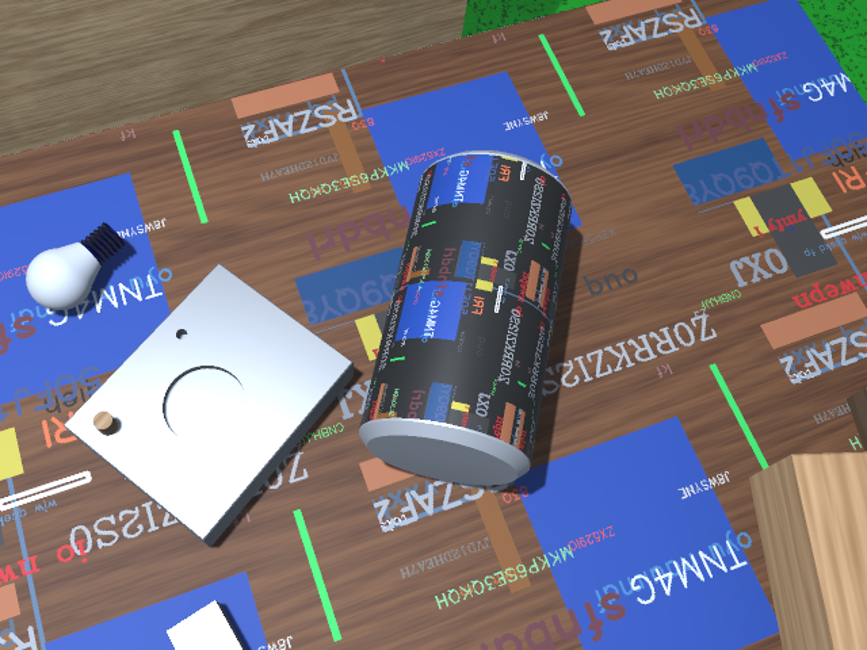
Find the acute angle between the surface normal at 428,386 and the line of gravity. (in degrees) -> 19
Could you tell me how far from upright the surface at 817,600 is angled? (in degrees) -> 2
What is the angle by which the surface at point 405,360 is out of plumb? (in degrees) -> 50
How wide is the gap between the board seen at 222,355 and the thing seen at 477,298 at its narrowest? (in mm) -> 13
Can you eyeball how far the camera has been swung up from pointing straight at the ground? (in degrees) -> 23
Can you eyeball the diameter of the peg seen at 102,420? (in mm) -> 7
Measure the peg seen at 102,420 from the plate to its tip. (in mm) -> 9
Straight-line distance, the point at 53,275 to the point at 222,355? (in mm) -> 77
